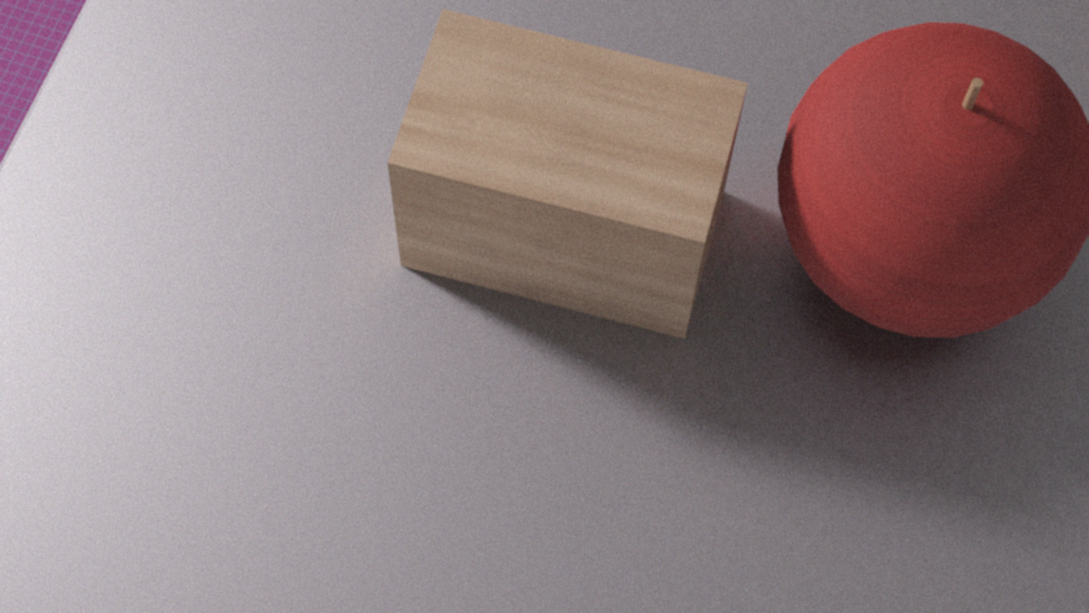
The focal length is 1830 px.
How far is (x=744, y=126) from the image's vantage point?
0.521 m

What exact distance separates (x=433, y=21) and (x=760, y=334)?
5.29 inches

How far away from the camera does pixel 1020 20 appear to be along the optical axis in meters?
0.537

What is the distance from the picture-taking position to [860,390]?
19.18 inches

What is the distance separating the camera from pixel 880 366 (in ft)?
1.608

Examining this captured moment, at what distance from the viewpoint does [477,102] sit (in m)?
0.456

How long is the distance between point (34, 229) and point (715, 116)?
0.191 m

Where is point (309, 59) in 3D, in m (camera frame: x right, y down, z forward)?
(-0.068, -0.071, 0.528)

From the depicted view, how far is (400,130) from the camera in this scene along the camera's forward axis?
45.3cm

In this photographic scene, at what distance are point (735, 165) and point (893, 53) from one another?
0.249ft

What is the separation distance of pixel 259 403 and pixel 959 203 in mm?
187

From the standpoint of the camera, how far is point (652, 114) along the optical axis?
1.495 ft

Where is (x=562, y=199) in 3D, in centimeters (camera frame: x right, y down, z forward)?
(0.4, -2.6, 44.5)

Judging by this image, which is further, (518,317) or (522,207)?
(518,317)

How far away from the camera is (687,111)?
0.456m

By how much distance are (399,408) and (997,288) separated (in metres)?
0.157

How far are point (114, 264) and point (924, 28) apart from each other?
0.224 m

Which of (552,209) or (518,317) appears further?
(518,317)

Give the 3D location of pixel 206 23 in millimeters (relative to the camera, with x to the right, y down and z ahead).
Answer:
(-99, -82, 533)

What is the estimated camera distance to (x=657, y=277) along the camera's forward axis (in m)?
0.465
